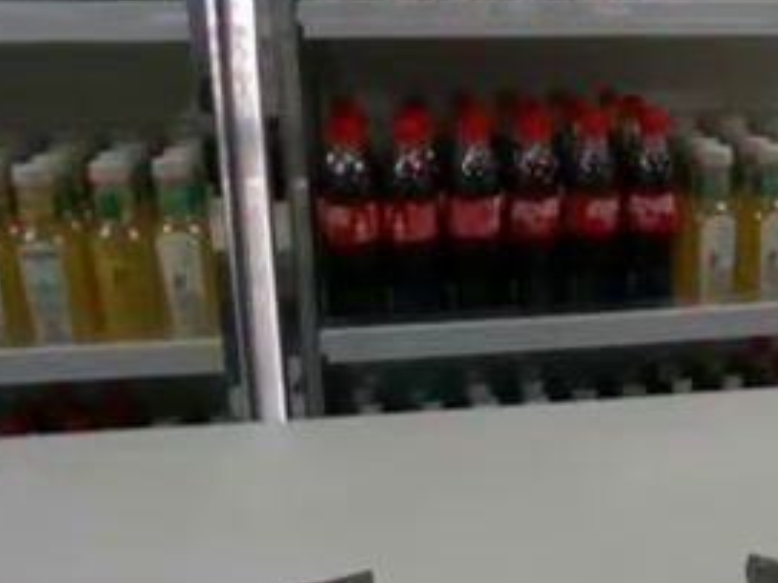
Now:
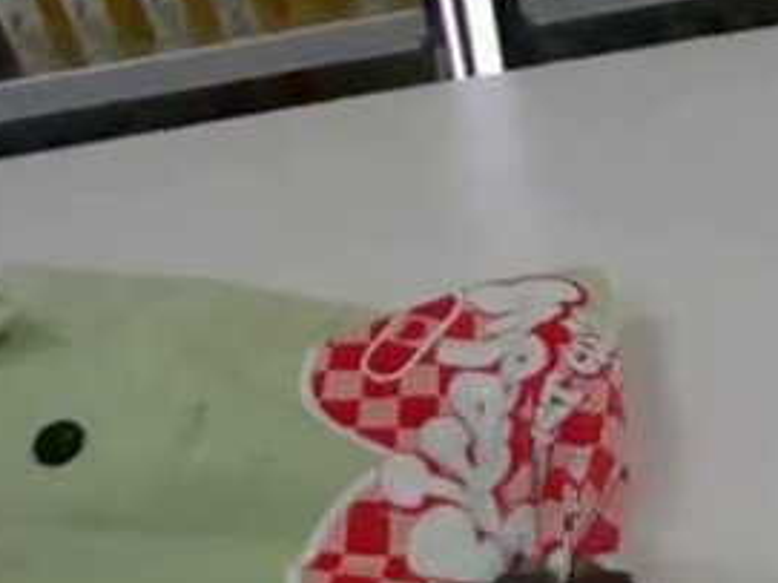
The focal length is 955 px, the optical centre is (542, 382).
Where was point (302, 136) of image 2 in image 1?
[35, 464]
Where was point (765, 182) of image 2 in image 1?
[406, 551]
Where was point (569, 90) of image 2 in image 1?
[286, 446]
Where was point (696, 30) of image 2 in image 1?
[490, 376]
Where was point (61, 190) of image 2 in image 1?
out of view
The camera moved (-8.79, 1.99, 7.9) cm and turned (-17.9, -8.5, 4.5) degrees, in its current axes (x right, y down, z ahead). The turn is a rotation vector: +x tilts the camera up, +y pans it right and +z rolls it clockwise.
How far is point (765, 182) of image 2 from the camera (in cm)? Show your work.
Match in image 1: (406, 551)
Lens distortion: small
Without the rotation = (406, 551) rotated by (17.9, 8.5, -4.5) degrees = (552, 254)
Parallax in x = 552 - 765 = -213 px
Pixels from centre = 552 - 542 = 10 px
Depth = (focal length · move right - pixels from centre · move ahead) / parallax = (955 · (-8.79) - 10 · 7.9) / (-213) = (-8394.45 - 79) / (-213) = -8473.45 / (-213) = 39.8 cm
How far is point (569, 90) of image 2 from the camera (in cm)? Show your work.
Match in image 1: (286, 446)
Lens distortion: small
Without the rotation = (286, 446) rotated by (17.9, 8.5, -4.5) degrees = (423, 160)
Parallax in x = 423 - 569 = -146 px
Pixels from centre = 423 - 542 = -119 px
Depth = (focal length · move right - pixels from centre · move ahead) / parallax = (955 · (-8.79) - (-119) · 7.9) / (-146) = (-8394.45 - (-940.1)) / (-146) = -7454.35 / (-146) = 51.1 cm
